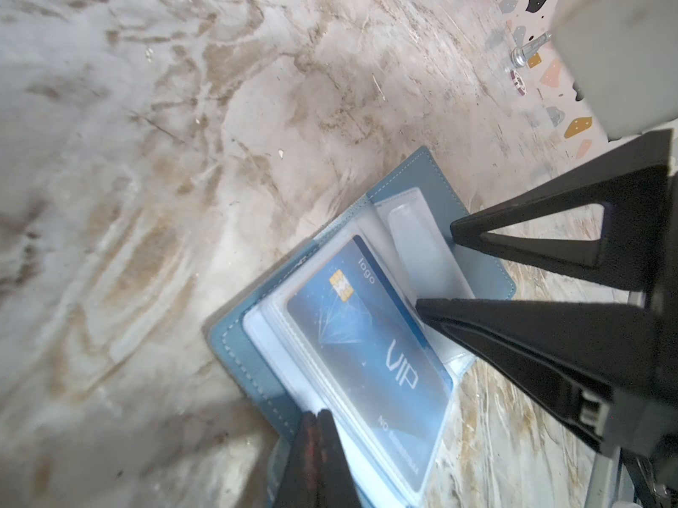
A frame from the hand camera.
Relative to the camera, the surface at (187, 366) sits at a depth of 80 millimetres.
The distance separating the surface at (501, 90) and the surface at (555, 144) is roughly 176 millimetres.
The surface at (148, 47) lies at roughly 101 millimetres from the camera.
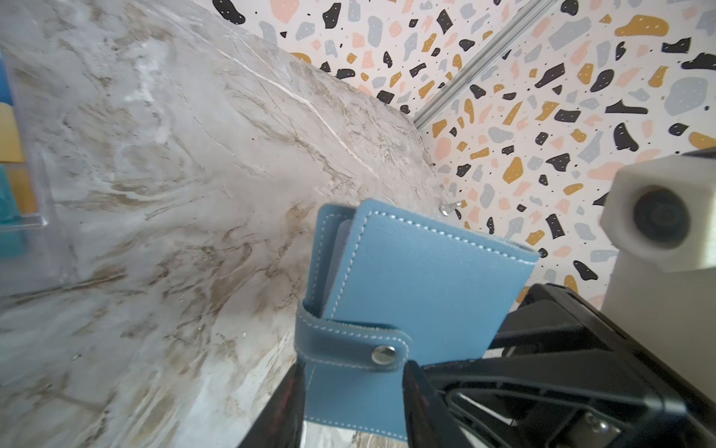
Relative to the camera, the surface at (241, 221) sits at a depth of 262 millimetres.
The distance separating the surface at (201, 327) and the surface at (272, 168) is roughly 189 millimetres.
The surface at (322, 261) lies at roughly 99 millimetres from the camera.
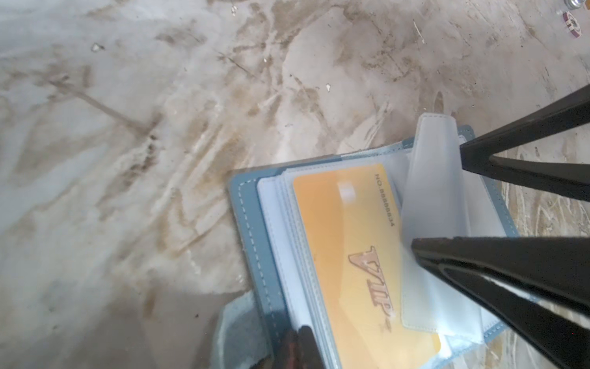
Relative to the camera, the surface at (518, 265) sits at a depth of 77 millimetres.
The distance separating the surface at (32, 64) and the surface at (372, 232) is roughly 136 millimetres.
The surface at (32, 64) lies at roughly 89 millimetres from the camera.
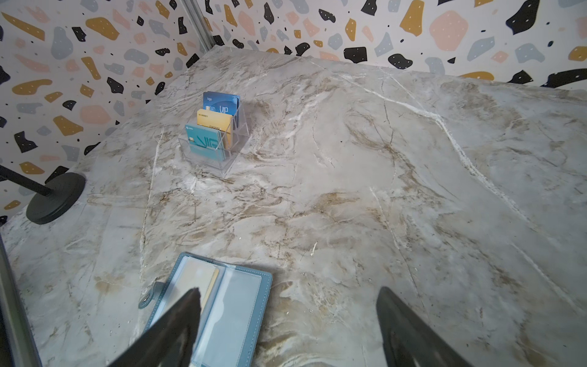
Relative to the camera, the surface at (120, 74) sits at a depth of 579 millimetres.
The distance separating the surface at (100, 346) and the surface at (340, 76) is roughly 581 millimetres.
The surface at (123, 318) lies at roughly 282 millimetres from the camera.
